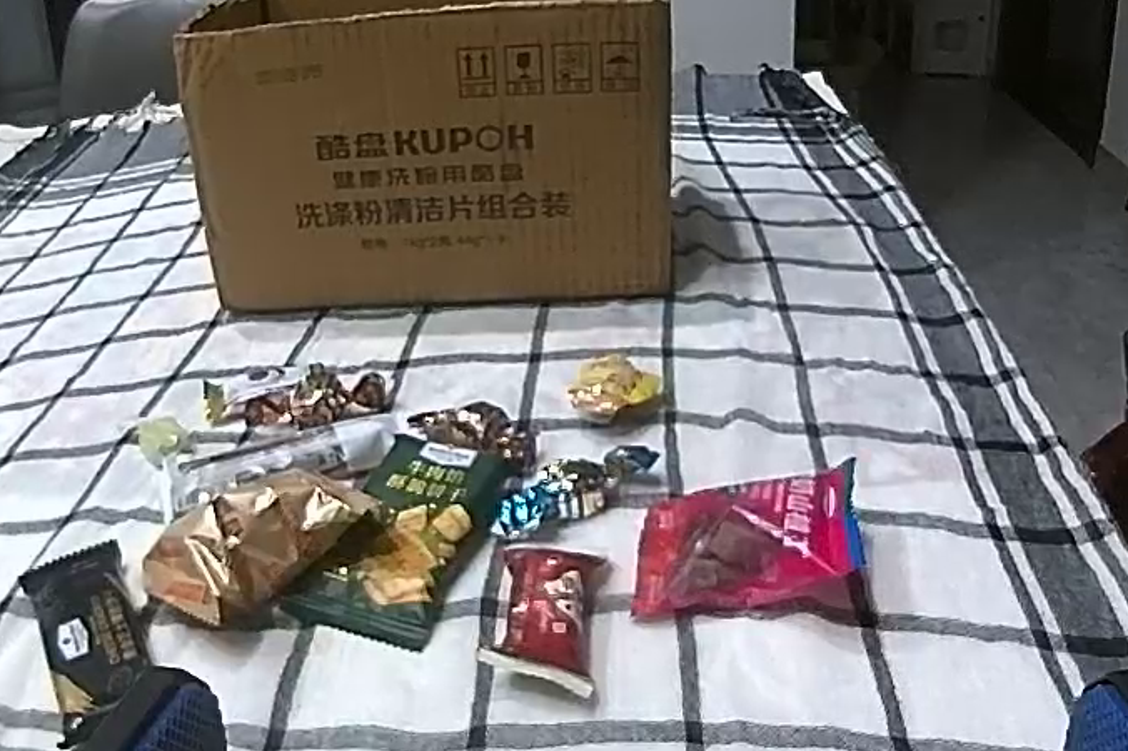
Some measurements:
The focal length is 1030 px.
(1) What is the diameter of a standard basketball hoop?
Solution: 18 inches (about 46 cm)
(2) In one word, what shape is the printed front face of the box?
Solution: Rectangle
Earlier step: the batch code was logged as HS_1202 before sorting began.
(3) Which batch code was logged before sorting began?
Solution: HS_1202
(4) camera to the pink packet at (746,544) distance pls
Solution: Roughly 32 centimeters
(5) Not the length, the width: how wide is the pink packet at (746,544)?
Solution: Roughly 4 centimeters
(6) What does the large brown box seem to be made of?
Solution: Corrugated cardboard
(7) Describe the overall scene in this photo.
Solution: A table covered with a checked cloth holds a scattering of wrapped snacks and sweets in assorted colours. A brown box with printed Chinese text stands behind them. A grey floor and a dark doorway area can be seen in the background.
